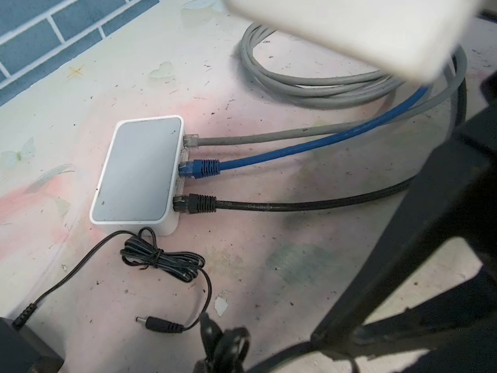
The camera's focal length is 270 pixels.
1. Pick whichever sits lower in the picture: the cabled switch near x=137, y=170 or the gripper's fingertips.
the gripper's fingertips
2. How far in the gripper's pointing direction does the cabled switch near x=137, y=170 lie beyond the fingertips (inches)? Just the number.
6.5
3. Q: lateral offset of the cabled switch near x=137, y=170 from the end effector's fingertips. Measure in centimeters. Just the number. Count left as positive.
6.6
